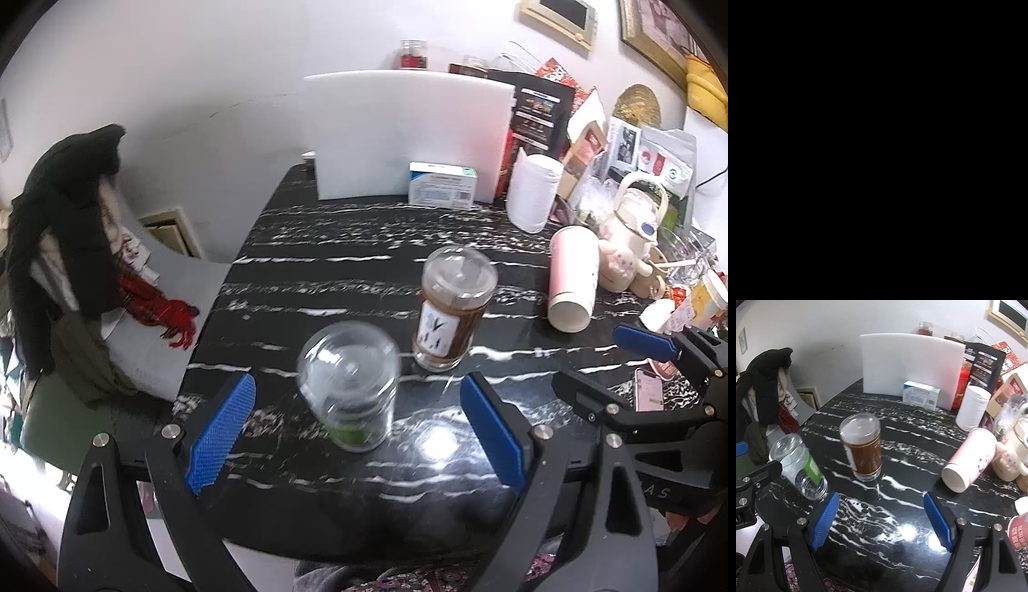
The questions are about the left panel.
How far should the jaws open to grab the brown jar @ x=453, y=310?
A. 7.8 cm
B. 5.2 cm
C. 11.6 cm
Answer:
B
How far do you reckon the brown jar @ x=453, y=310 is from the black marbled counter @ x=341, y=274?
A. 21.5 cm
B. 31.2 cm
Answer:
A
From this vantage point, how far off is the black marbled counter @ x=341, y=274?
A. 9.9 cm
B. 5.0 cm
C. 19.8 cm
D. 39.6 cm
Answer:
D
